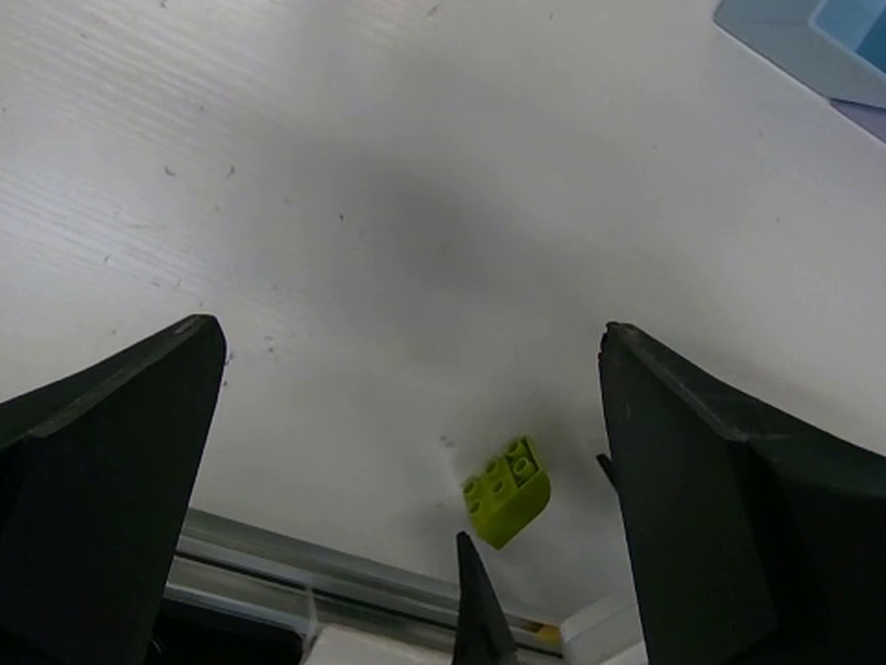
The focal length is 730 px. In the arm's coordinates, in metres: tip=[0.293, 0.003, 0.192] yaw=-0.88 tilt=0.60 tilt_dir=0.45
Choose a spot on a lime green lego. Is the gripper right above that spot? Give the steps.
Lime green lego: at (508, 495)
Where the gripper would land: (355, 170)
Offset right in the picture ≈ 0.071 m
Offset up in the picture ≈ -0.161 m
Picture right, in the arm's axes = (cos(yaw), sin(yaw)) = (cos(-0.88), sin(-0.88)) = (0.637, -0.771)
Picture up, in the arm's axes = (-sin(yaw), cos(yaw)) = (0.771, 0.637)
Move = offset right × picture right + offset up × picture up = 0.071 × (0.637, -0.771) + (-0.161) × (0.771, 0.637) = (-0.079, -0.157) m
Target = tip + move = (0.293, 0.003) + (-0.079, -0.157) = (0.214, -0.154) m
Distance to move = √((-0.079)² + (-0.157)²) = 0.176 m
Lined up (within 0.02 m)? 0.176 ≥ 0.02, so no
